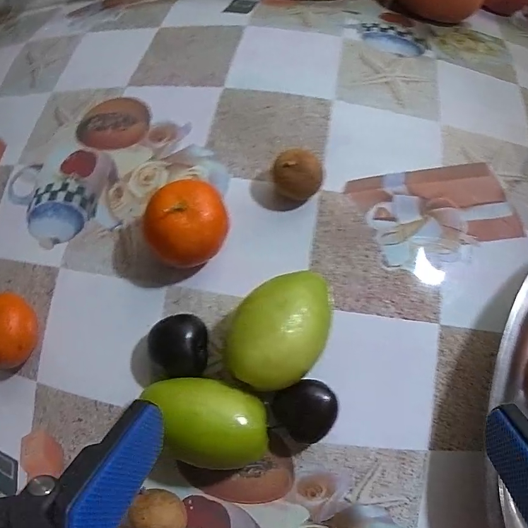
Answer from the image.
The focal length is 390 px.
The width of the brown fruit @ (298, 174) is 2.5 cm.
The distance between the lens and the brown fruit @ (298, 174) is 17.3 cm.
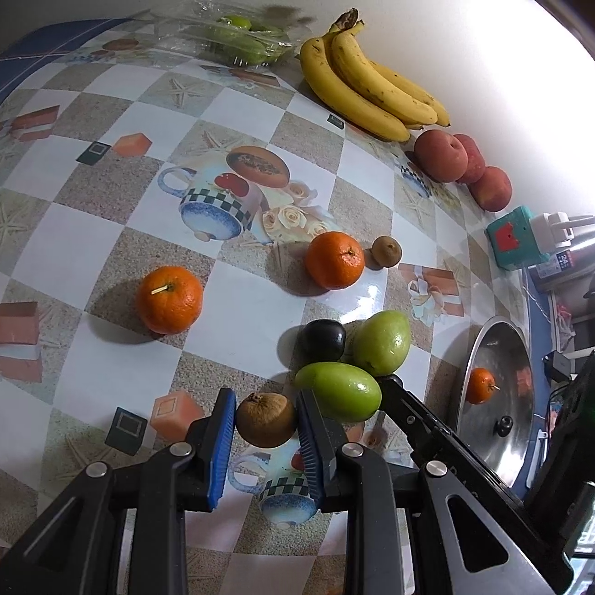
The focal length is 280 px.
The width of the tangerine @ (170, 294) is 3.6 cm.
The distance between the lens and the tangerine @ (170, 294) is 13.4 cm.
